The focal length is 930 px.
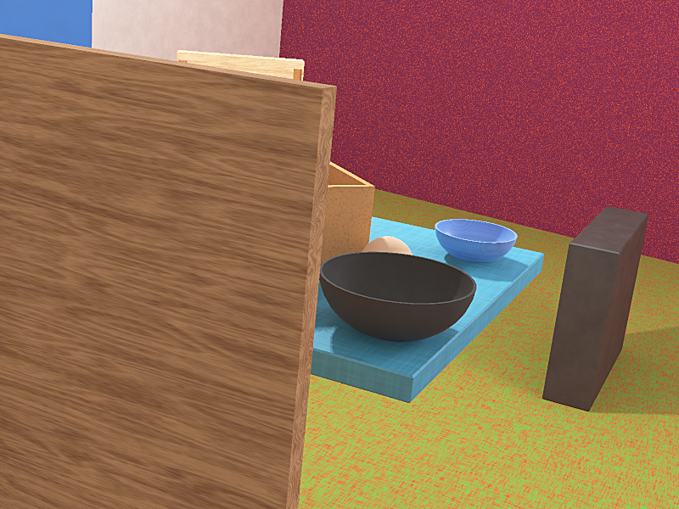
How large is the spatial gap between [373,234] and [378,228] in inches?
1.47

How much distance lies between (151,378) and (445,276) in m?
0.461

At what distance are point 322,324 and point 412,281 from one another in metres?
0.132

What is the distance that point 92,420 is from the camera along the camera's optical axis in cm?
72.6

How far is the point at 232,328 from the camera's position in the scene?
0.647 m

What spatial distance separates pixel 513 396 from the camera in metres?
2.744

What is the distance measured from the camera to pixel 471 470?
7.578 ft

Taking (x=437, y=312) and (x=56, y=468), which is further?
(x=437, y=312)

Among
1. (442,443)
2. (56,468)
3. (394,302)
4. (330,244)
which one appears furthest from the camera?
(442,443)

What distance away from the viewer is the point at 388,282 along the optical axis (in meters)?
1.085

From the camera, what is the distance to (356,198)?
3.750 ft

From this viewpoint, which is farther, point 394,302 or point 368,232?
point 368,232

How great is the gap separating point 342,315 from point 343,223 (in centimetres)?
20.3

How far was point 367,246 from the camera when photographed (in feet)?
3.708

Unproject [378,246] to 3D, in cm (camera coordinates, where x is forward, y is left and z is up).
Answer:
(111.5, -4.7, 1.0)

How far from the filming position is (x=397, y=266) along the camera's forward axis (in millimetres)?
1088

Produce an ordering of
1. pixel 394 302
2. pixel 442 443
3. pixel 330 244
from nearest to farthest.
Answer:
pixel 394 302, pixel 330 244, pixel 442 443

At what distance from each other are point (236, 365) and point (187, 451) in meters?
0.089

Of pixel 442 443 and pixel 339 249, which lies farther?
pixel 442 443

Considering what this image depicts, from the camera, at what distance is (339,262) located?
41.60 inches

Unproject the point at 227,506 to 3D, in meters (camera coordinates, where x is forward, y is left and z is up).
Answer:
(0.686, 0.082, -0.187)

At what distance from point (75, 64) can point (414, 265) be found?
1.745 ft

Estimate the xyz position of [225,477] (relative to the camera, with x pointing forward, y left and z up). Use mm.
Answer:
(681, 84, -163)
